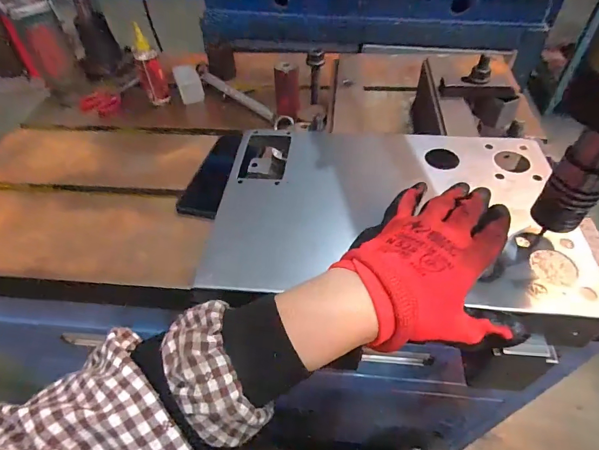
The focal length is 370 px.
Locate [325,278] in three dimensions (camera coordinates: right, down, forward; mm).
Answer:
(16, 33, 234)

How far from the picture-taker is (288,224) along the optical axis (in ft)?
1.078

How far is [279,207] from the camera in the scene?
1.109 feet

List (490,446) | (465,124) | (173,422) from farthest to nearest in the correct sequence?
1. (490,446)
2. (465,124)
3. (173,422)

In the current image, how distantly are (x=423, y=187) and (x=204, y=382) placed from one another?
0.227m

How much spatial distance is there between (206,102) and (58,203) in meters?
0.311

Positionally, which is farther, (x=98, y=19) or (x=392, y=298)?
(x=98, y=19)

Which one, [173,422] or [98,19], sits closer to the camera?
[173,422]

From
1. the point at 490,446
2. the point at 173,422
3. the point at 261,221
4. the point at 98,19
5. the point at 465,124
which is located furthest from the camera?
the point at 490,446

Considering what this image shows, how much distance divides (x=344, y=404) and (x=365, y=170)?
0.551m

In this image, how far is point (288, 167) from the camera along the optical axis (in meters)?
0.369

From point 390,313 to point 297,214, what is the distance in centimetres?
14.3

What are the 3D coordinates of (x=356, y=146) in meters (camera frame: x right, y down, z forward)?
(0.060, -0.082, 0.390)

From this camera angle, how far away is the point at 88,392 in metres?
0.203

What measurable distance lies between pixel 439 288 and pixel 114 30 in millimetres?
861

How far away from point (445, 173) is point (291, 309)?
0.709ft

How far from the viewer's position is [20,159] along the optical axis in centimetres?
64.1

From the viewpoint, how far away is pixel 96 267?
456mm

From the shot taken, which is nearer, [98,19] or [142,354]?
[142,354]

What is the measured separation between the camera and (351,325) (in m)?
0.223

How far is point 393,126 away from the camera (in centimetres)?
60.8

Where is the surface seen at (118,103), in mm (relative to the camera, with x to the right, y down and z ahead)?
(-339, -229, 699)

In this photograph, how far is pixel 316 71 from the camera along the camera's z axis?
53.3cm
